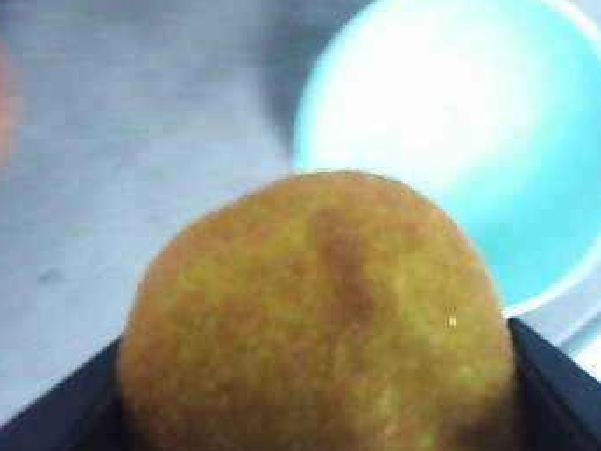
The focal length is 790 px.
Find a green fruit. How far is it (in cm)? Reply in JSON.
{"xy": [319, 381], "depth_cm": 8.8}
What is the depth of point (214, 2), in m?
0.316
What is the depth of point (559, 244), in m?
0.291
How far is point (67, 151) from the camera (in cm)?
30.8
